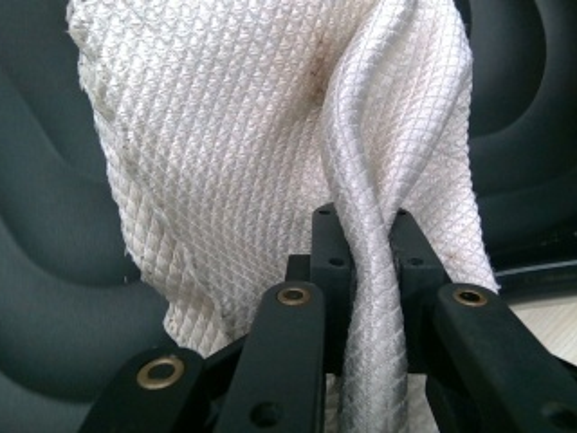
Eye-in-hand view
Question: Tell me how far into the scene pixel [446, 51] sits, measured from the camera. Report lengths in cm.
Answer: 11.4cm

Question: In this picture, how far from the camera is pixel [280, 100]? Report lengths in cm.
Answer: 11.9cm

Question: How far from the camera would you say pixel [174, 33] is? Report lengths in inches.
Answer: 4.1in

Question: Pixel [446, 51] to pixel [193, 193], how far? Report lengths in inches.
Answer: 3.4in

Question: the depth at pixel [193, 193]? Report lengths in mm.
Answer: 114mm

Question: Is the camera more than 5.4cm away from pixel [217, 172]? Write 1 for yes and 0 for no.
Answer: 1

